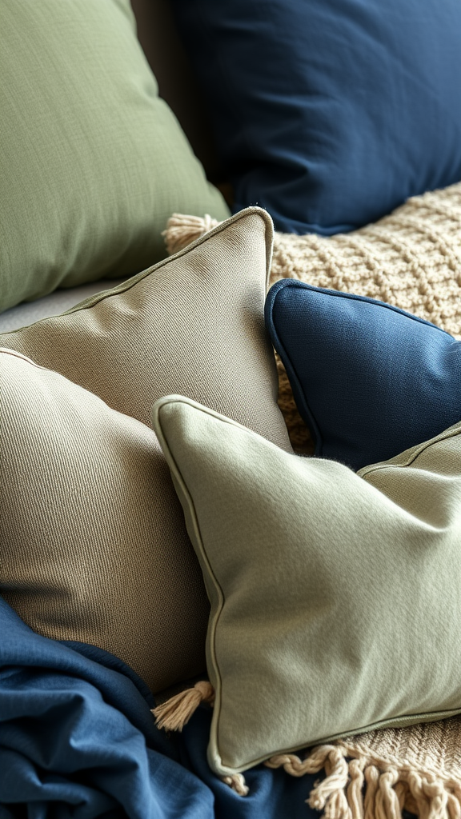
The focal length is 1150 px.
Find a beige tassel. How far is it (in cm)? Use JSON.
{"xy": [183, 706], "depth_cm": 117.5}
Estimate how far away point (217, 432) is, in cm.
120.2
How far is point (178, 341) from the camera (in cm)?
132.8
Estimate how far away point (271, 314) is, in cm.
137.8
